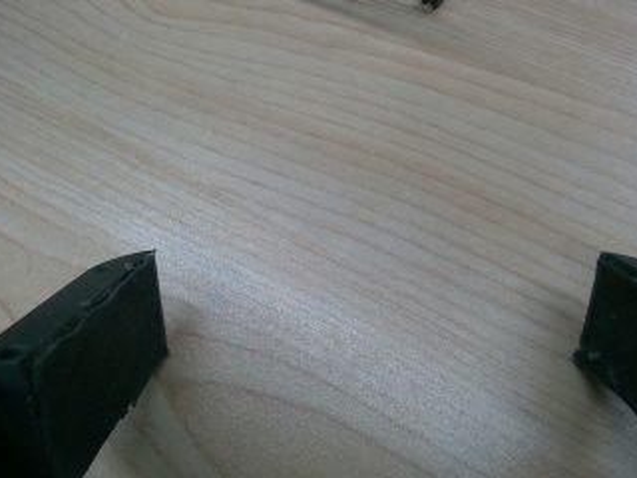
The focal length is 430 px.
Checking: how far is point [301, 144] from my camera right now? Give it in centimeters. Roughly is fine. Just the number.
12
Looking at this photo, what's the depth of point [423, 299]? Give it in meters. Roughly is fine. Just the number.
0.10
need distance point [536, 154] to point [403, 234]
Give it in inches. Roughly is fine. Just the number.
2
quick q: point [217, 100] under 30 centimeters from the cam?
Yes.
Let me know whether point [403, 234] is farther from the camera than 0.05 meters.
Yes.
